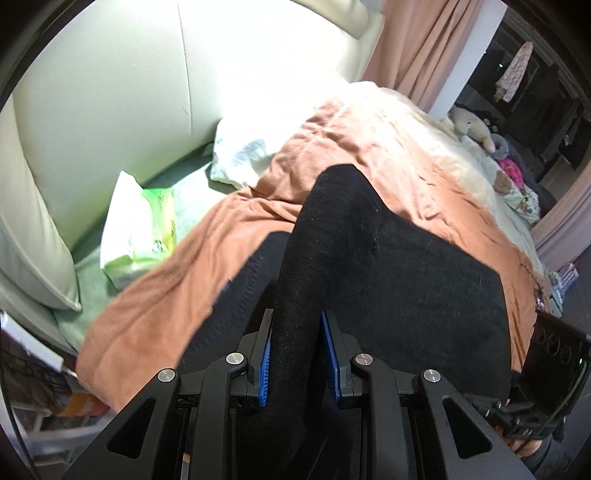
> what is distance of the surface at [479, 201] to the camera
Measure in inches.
30.1 inches
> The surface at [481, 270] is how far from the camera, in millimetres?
223 millimetres
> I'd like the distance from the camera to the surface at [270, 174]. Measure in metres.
0.354 metres
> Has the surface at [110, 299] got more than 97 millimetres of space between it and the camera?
Yes
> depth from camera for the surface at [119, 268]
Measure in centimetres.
19.9 centimetres
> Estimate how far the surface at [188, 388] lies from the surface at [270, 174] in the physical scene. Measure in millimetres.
342 millimetres
